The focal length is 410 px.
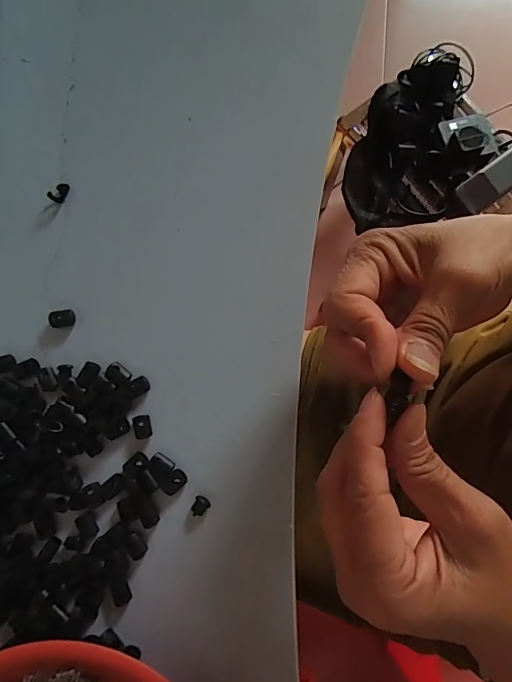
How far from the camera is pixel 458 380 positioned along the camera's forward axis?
0.363 m

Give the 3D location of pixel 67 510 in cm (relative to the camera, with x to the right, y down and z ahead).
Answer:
(-11.7, 10.5, 25.2)

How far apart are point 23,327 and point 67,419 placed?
7.2 cm

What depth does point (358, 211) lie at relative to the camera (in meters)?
0.663

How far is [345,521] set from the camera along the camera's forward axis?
170 mm

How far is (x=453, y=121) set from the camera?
621mm

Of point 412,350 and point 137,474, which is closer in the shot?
point 412,350

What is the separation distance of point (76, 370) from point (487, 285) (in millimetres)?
241

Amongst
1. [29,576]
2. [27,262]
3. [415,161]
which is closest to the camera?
[29,576]

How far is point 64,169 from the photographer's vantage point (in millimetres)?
286

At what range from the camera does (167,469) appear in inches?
10.15

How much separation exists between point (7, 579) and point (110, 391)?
126 millimetres

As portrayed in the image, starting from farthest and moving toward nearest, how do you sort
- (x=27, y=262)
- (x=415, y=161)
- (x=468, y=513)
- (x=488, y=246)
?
(x=415, y=161) > (x=27, y=262) > (x=488, y=246) > (x=468, y=513)

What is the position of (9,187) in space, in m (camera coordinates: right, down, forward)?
(-0.172, -0.107, 0.285)

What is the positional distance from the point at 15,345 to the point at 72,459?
8.6 cm

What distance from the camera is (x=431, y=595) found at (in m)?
0.155

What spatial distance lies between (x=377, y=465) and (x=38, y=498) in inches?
8.19

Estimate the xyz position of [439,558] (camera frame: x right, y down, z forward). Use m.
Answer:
(0.074, 0.088, 0.164)

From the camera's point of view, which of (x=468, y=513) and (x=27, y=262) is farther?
(x=27, y=262)

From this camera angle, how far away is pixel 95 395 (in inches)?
10.33

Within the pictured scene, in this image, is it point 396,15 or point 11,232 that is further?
point 396,15

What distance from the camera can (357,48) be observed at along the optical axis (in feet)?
3.677

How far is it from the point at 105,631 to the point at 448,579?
20.4 centimetres
